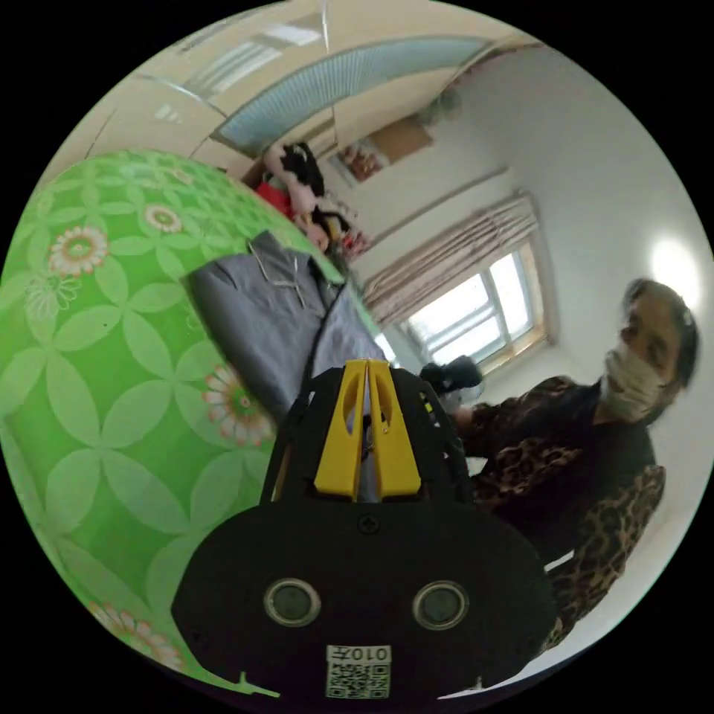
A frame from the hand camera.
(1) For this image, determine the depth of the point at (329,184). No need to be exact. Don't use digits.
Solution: five feet
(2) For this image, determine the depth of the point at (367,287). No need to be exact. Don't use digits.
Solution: seven feet
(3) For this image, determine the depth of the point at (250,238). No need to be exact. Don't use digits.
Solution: one foot
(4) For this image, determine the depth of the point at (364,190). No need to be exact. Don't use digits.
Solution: five feet
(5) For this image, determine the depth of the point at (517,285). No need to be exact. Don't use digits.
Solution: eight feet
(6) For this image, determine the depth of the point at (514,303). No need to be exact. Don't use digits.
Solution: nine feet
